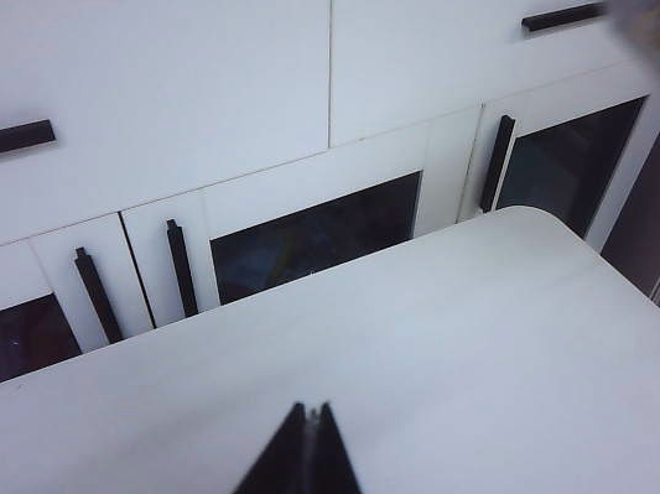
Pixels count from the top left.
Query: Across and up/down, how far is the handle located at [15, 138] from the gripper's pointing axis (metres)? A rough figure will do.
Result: 0.23 metres to the left, 0.07 metres down
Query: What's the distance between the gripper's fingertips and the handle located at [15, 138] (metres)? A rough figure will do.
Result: 0.38 metres
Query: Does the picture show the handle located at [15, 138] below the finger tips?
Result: no
